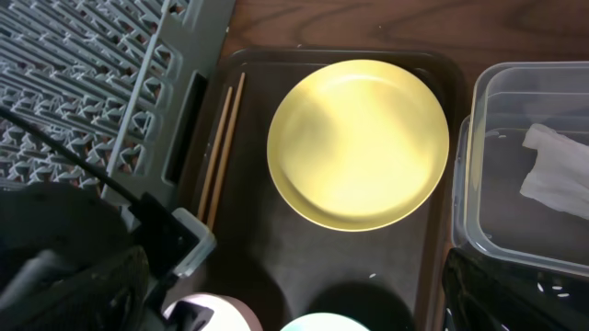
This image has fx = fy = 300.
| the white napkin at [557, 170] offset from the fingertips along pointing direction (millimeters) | 151 |
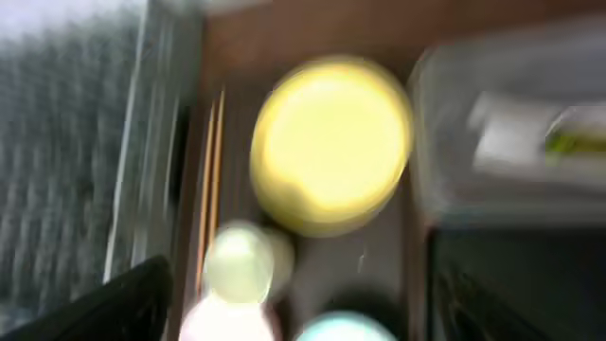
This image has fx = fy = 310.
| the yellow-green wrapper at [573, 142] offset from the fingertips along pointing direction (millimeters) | 185 |
